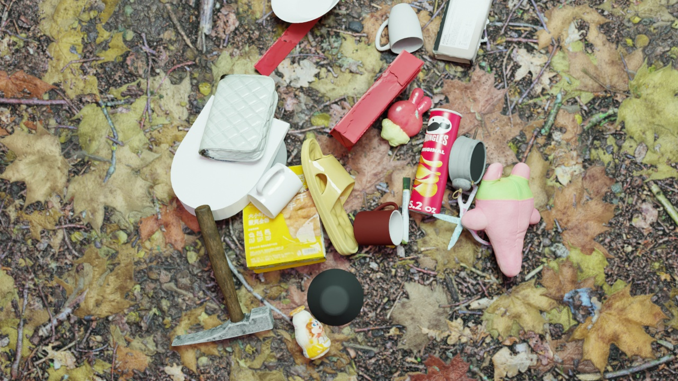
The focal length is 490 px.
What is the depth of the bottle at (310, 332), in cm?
102.6
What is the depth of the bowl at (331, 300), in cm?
103.4
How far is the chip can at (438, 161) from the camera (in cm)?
103.8
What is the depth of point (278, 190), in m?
0.94
